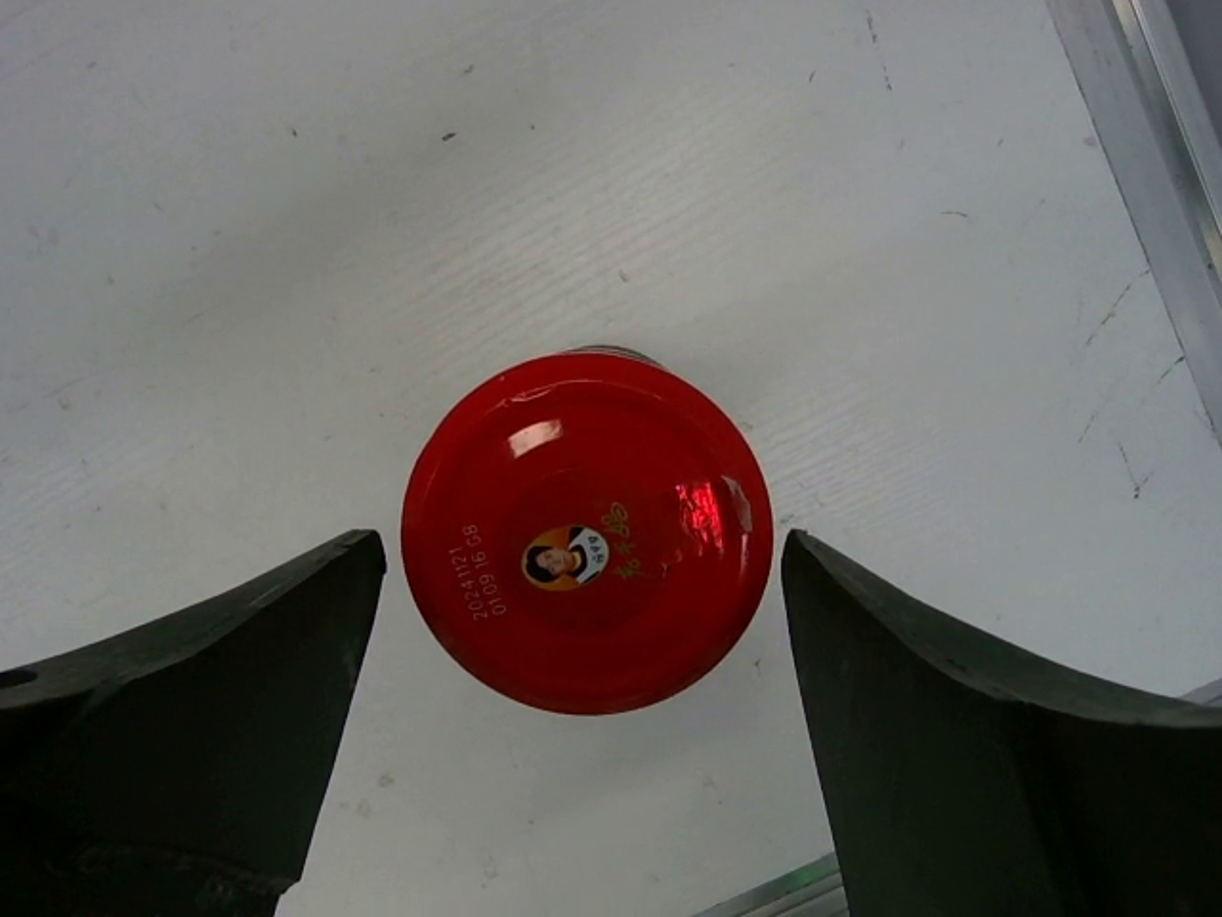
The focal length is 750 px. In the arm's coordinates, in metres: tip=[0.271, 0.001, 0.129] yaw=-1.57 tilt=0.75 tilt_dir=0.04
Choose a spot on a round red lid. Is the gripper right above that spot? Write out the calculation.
Round red lid: at (587, 532)
Going straight down, the gripper lands at: (579, 553)
Offset right in the image ≈ 0.003 m
Offset up in the image ≈ 0.009 m
Image right, in the arm's axes = (cos(yaw), sin(yaw)) = (cos(-1.57), sin(-1.57)) = (0.001, -1.000)
Image up, in the arm's axes = (-sin(yaw), cos(yaw)) = (1.000, 0.001)
Move = offset right × image right + offset up × image up = 0.003 × (0.001, -1.000) + 0.009 × (1.000, 0.001) = (0.009, -0.003) m
Goal = tip + move = (0.271, 0.001) + (0.009, -0.003) = (0.280, -0.002) m
Length of the move = √(0.009² + (-0.003)²) = 0.009 m
Lined up (within 0.02 m)? 0.009 < 0.02, so yes
